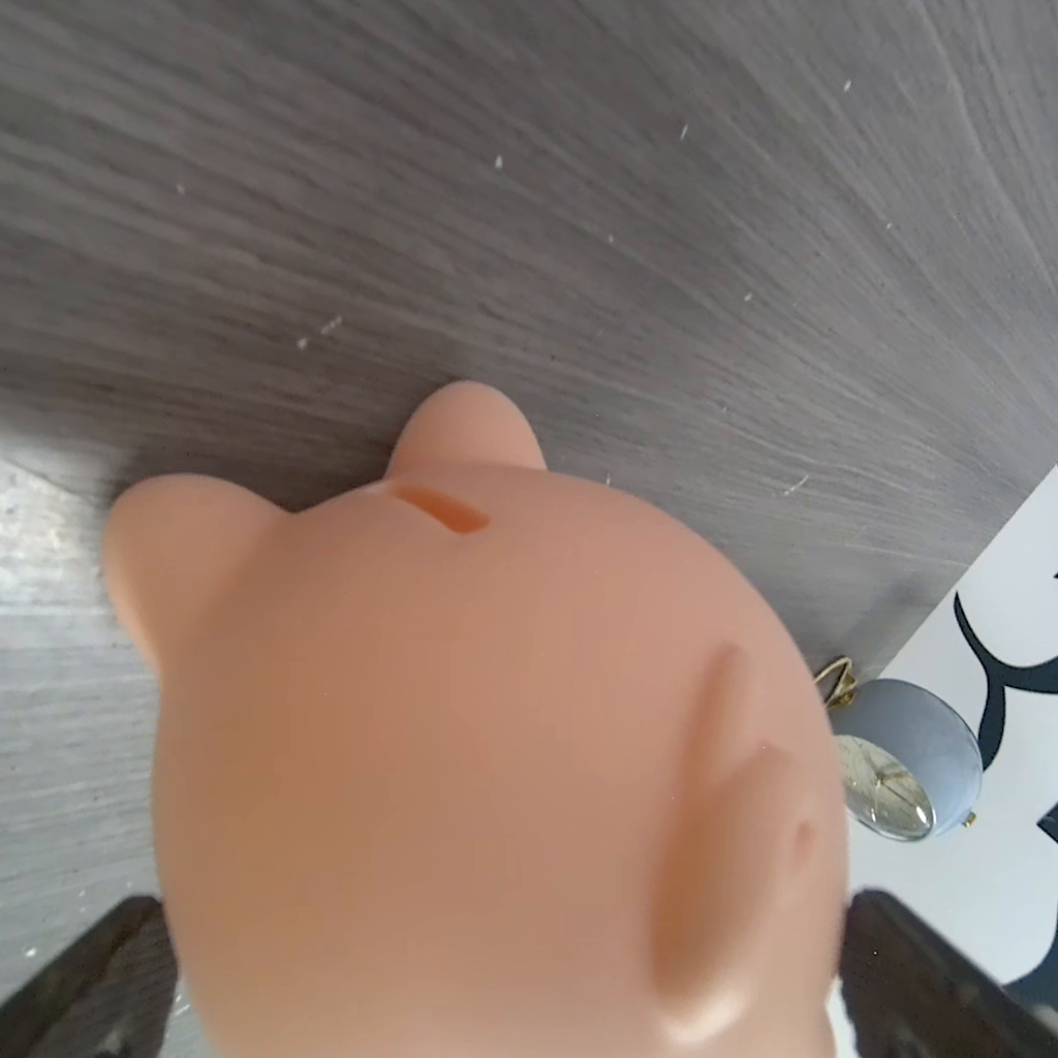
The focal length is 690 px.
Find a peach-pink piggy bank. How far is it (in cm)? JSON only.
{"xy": [614, 805], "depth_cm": 8.0}
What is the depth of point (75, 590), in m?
0.123
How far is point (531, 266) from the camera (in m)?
0.138
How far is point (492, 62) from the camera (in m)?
0.111
